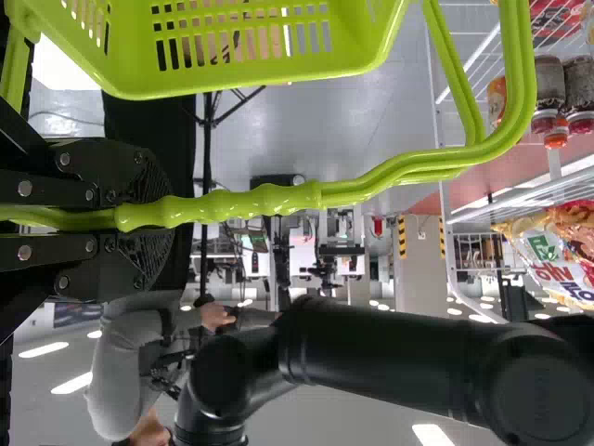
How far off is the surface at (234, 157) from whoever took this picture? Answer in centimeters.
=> 293.3 cm from the camera.
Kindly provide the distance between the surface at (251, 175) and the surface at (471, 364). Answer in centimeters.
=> Somewhere around 322.7 cm.
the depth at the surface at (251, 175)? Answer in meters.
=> That's 3.386 m.
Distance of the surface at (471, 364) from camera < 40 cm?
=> Yes.
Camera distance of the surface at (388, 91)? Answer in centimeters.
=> Close to 200.6 cm.
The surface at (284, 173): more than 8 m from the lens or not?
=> No.
